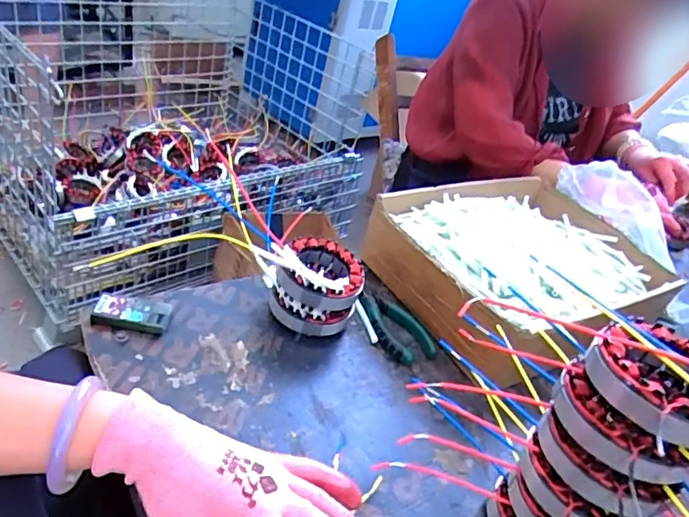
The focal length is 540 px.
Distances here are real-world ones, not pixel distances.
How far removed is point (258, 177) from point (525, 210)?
679 mm

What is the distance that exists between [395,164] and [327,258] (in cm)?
66.1

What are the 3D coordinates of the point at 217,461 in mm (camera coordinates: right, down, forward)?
(-77, 122, 325)

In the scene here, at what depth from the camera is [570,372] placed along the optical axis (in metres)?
0.356

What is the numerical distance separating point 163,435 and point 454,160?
2.728 ft

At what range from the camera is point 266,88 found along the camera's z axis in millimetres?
1639

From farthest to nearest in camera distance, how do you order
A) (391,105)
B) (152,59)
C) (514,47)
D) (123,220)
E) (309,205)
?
1. (152,59)
2. (309,205)
3. (391,105)
4. (123,220)
5. (514,47)

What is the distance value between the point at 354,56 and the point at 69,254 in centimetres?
83.5

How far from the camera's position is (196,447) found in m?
0.325

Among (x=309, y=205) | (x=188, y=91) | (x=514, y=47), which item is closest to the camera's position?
(x=514, y=47)

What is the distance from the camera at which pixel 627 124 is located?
1.122 m

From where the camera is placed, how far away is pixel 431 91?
1.129 m

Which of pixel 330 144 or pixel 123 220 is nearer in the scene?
pixel 123 220

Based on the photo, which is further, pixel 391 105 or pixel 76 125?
pixel 76 125

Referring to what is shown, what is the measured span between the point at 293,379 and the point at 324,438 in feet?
0.223

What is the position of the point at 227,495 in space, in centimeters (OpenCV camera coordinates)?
(-6.8, 13.8, 31.3)

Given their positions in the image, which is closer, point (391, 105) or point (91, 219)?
point (91, 219)

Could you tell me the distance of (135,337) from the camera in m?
0.491

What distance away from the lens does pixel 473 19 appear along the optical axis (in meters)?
0.928

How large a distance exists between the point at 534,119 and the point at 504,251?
1.712 feet

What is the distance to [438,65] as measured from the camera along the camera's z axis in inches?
42.55

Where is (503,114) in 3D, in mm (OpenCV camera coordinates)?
(263, -239, 914)

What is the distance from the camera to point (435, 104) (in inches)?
44.87
